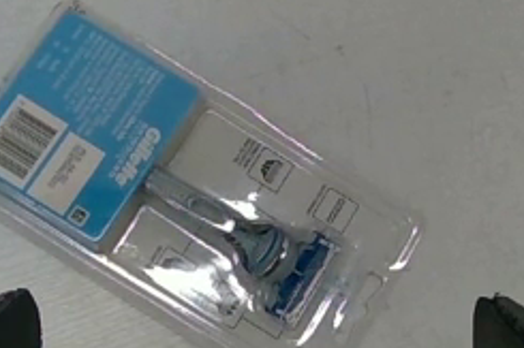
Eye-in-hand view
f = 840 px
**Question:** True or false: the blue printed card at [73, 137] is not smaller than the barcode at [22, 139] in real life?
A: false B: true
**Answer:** B

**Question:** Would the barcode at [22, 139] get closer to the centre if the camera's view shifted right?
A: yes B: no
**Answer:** B

